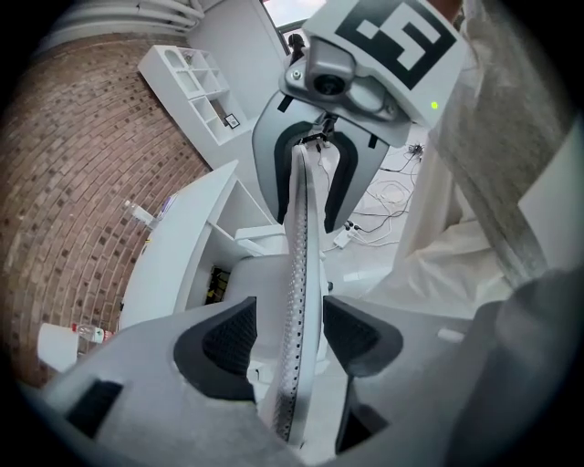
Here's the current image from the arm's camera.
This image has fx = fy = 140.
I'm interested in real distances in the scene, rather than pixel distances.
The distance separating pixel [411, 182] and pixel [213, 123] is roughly 203.8 cm.
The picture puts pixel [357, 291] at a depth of 76.3 cm.
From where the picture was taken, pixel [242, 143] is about 109.0 cm away.
